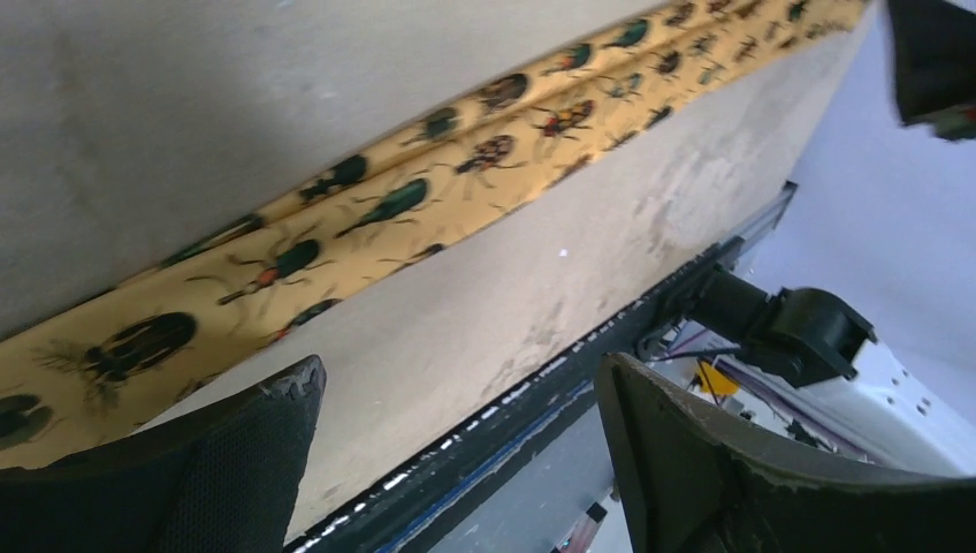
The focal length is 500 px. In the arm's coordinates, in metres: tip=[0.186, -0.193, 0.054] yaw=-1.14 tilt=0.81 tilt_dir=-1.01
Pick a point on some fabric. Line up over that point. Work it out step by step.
Fabric: pixel (103, 365)
Spot straight below the gripper: (374, 289)
Offset right in the picture: about -0.074 m
Offset up in the picture: about 0.032 m (as if seen from straight overhead; perspective puts the point's pixel below the landing spot)
Picture right, in the arm's axes = (cos(yaw), sin(yaw)) = (cos(-1.14), sin(-1.14)) = (0.418, -0.909)
Picture up, in the arm's axes = (-sin(yaw), cos(yaw)) = (0.909, 0.418)
Move = offset right * picture right + offset up * picture up = -0.074 * (0.418, -0.909) + 0.032 * (0.909, 0.418) = (-0.002, 0.081) m
Goal = tip + move = (0.186, -0.193) + (-0.002, 0.081) = (0.184, -0.112) m
Distance to move = sqrt((-0.002)^2 + 0.081^2) = 0.081 m
Lined up already (within 0.02 m)? 0.081 >= 0.02, so no
